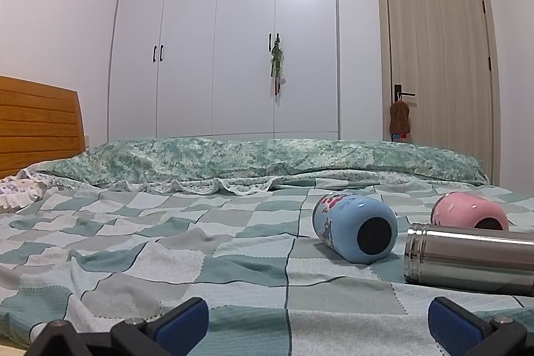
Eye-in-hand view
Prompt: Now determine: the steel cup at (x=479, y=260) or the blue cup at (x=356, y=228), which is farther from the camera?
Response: blue cup

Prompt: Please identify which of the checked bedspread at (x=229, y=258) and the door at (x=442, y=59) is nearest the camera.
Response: checked bedspread

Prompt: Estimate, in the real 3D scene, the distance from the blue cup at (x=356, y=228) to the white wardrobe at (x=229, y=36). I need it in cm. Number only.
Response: 224.6

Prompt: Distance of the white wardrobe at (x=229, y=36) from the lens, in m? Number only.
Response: 2.125

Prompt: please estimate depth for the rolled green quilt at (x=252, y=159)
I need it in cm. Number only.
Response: 117.4

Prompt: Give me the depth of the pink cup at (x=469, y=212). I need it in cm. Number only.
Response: 39.6

